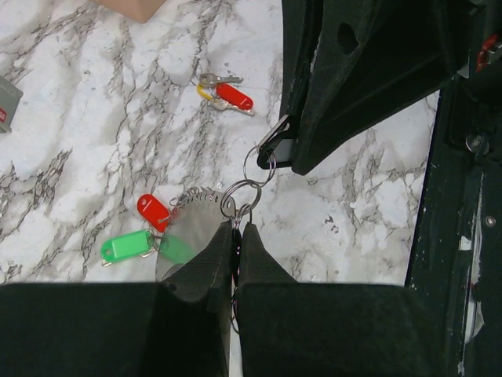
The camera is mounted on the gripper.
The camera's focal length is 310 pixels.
Viewed from the camera, which direction does the red key at pixel [225, 90] move if it trades places with the green key at pixel [135, 243]: right or left?
Answer: Left
Scanning the image from right to left, would you reach the green key at pixel [135, 243] before or after the gripper?
Answer: After
